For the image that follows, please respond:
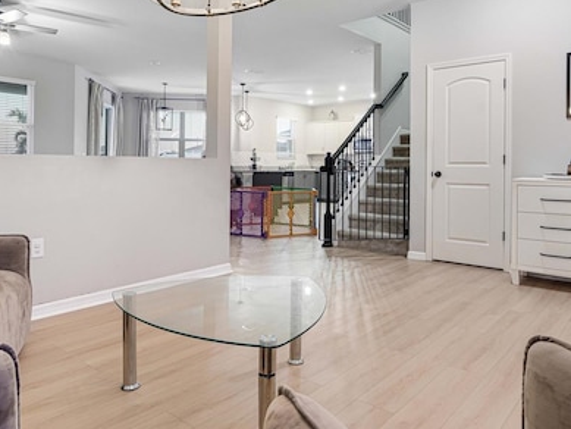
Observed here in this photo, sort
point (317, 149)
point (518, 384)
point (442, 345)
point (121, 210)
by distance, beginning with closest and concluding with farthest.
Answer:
point (518, 384), point (442, 345), point (121, 210), point (317, 149)

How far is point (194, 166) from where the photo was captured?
382cm

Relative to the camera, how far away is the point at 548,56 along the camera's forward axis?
3987 mm

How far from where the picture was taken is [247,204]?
22.9 ft

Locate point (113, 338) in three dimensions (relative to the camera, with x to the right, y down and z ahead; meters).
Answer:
(-0.97, 0.69, 2.55)

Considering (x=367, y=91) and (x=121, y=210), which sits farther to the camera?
(x=367, y=91)

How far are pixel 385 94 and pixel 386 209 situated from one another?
2065 mm

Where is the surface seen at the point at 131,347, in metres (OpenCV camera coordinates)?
(-0.67, 0.57, 1.97)

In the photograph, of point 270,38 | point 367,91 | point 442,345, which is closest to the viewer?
point 442,345

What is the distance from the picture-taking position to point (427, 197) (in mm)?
4779

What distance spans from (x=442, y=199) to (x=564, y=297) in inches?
58.9

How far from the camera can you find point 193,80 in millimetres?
9335

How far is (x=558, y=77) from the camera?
3.95 m

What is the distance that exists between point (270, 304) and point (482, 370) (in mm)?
1077

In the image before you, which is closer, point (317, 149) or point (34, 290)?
point (34, 290)

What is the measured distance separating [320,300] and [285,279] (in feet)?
1.65

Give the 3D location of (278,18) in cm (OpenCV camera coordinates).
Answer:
(-9, -246, 538)

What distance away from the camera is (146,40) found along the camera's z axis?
6467 mm

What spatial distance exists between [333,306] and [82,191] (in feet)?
6.37

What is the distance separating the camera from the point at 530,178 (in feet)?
12.8

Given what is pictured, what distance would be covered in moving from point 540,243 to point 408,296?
1.27 meters

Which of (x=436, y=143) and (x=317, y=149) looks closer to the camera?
(x=436, y=143)

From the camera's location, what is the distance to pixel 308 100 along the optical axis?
39.4ft
